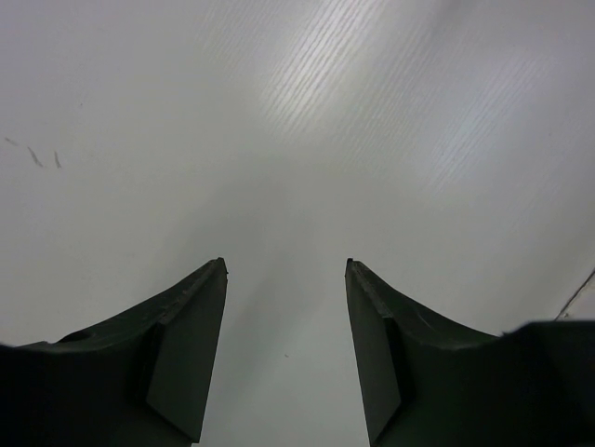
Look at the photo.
Would you say point (563, 289) lies more than 500 mm from where the camera is? Write 1 for yes and 0 for no. Answer: 0
how far apart point (276, 50) and point (546, 47)
Tell me briefly. Answer: The vector from point (276, 50) to point (546, 47) has a length of 224 mm.
Estimate the true distance between point (443, 98) and point (563, 289). Tell me briefly. Answer: Straight-line distance, point (443, 98) to point (563, 289): 219 mm.
How far is point (317, 312) away from point (75, 292)? Tell me briefly. Answer: Point (317, 312) and point (75, 292) are 215 mm apart.
i need the depth for point (75, 292)
Tell me briefly. Answer: The depth of point (75, 292) is 317 mm.
I need to know: is point (314, 348) nearer the camera than point (276, 50) is? Write 1 for yes and 0 for no. Answer: 0
Distance from camera to point (546, 47): does it exceed 600 mm? Write 1 for yes and 0 for no. Answer: 0
